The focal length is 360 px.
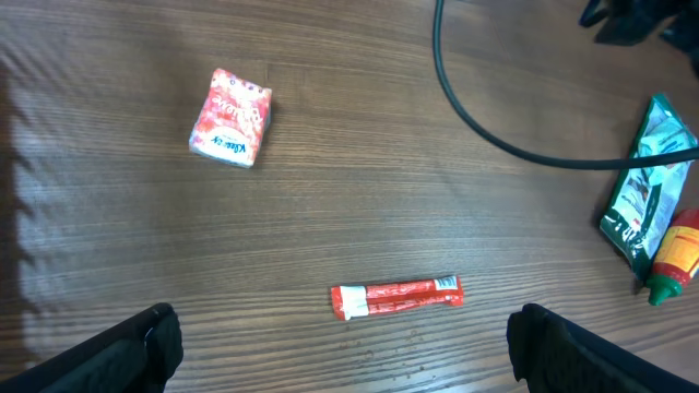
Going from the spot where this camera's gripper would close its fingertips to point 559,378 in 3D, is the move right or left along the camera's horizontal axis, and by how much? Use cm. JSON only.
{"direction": "right", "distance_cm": 4.8}

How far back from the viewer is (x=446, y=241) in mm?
409

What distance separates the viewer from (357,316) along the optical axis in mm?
347

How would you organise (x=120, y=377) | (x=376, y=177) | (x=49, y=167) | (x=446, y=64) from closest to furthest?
1. (x=120, y=377)
2. (x=49, y=167)
3. (x=376, y=177)
4. (x=446, y=64)

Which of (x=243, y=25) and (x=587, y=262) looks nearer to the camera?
(x=243, y=25)

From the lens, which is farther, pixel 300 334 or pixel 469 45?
pixel 469 45

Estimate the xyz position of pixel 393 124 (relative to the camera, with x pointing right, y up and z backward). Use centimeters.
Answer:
(4.9, 8.2, -40.0)

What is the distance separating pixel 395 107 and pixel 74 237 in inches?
12.85

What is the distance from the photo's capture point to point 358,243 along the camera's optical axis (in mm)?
366

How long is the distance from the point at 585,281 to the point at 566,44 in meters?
0.36

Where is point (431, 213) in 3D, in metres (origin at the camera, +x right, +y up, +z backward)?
(0.094, -0.018, -0.406)

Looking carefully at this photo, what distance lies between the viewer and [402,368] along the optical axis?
36.9 centimetres

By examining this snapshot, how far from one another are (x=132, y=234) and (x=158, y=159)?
0.216 ft

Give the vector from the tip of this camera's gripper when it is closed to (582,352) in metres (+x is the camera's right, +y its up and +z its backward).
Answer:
(0.047, 0.003, 0.025)

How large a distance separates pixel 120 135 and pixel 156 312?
10.48 inches

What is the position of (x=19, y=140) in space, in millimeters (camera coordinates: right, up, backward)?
(-253, 44, -268)

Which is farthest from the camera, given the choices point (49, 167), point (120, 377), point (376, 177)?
point (376, 177)

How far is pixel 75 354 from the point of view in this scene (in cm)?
6.5

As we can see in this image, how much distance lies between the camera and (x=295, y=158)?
0.35m

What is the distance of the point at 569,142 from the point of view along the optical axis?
51.6cm

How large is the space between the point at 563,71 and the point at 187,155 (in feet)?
1.76

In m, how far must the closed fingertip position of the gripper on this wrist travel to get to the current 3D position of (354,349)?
0.28

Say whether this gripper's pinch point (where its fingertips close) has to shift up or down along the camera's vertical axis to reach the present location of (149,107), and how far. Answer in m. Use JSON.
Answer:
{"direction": "up", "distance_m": 0.112}

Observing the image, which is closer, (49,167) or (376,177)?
(49,167)

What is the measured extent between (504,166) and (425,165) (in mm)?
123

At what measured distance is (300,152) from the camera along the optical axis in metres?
0.35

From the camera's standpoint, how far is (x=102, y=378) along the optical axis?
6.8cm
